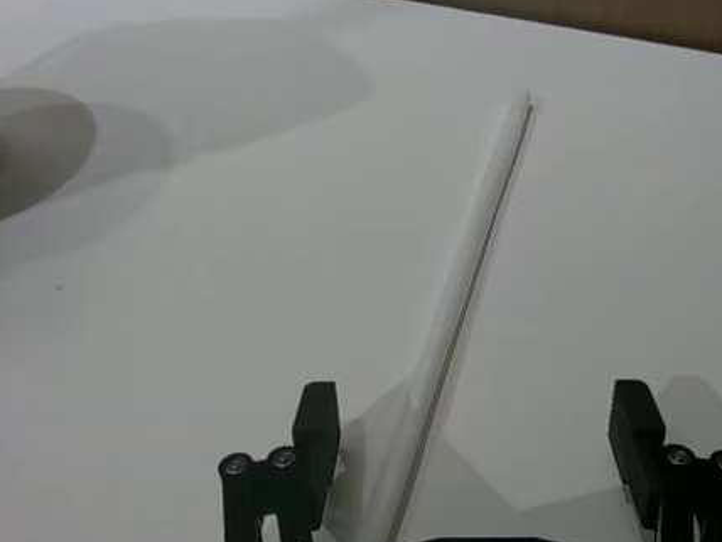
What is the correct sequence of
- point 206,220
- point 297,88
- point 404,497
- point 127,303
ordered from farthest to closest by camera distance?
point 297,88
point 206,220
point 127,303
point 404,497

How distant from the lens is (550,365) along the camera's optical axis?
0.647 feet

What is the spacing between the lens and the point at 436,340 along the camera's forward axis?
20.4cm

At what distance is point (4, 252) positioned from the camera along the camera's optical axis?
0.805 ft

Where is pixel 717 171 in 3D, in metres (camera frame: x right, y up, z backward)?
(0.143, 0.040, -0.252)

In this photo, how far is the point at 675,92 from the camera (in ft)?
0.948

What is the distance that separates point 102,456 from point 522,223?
154 mm

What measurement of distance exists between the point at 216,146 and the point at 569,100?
15.4 centimetres

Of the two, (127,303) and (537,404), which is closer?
(537,404)

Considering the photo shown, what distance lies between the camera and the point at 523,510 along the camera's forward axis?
0.552 feet

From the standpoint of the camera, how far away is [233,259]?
236 mm

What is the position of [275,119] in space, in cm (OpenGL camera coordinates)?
(-3.6, 6.6, -29.2)

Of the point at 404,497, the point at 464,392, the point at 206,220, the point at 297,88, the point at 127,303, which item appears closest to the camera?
the point at 404,497

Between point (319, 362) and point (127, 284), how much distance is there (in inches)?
2.92

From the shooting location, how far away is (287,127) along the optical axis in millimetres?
288

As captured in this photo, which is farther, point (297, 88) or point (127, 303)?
point (297, 88)

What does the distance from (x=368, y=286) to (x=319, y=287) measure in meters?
0.016

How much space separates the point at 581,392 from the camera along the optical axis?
0.190 m

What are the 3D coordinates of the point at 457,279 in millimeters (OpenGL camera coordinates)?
(33, -3, -222)

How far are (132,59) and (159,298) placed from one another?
15.9cm

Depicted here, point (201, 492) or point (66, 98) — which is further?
point (66, 98)

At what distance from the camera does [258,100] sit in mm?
303

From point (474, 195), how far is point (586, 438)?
106 millimetres
